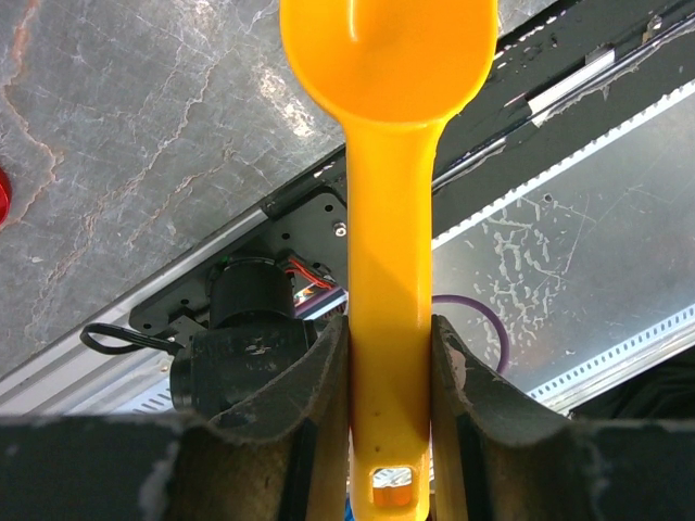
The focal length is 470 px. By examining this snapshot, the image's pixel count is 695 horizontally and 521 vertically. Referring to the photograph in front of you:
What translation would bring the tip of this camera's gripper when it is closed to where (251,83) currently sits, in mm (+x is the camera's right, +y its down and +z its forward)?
(-72, -128, 146)

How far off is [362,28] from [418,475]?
0.412 ft

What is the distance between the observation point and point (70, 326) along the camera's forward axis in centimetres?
39.7

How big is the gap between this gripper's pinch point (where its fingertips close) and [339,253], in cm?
24.5

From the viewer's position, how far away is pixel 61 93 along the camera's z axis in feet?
0.924

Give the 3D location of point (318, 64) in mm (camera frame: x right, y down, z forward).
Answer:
(-8, -54, 131)

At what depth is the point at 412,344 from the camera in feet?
0.403

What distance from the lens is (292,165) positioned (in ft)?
1.105

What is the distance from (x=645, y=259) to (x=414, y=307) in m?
0.478

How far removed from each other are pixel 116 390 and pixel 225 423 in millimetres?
437

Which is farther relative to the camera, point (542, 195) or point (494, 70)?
point (542, 195)

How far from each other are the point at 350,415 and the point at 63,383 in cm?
40.5

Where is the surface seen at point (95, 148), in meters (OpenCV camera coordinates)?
(-0.154, -0.069, 0.305)

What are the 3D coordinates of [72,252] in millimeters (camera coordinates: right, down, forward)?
(-193, -6, 352)

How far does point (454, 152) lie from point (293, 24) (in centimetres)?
23.9

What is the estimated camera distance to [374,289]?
0.406 feet

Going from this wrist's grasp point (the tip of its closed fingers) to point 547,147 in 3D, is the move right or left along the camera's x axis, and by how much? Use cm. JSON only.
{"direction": "right", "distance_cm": 14.6}

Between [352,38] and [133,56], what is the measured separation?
19.1cm

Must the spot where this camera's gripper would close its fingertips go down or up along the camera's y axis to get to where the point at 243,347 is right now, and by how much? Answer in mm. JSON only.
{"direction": "down", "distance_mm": 31}

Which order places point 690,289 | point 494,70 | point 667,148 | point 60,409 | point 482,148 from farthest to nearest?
point 690,289, point 60,409, point 667,148, point 482,148, point 494,70

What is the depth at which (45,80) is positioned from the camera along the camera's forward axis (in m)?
0.276

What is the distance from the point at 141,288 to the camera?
385 mm

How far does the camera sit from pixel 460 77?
0.129 m

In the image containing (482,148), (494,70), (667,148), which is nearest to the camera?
(494,70)

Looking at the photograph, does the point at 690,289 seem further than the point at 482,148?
Yes

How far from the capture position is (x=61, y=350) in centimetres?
41.1

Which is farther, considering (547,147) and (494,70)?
(547,147)
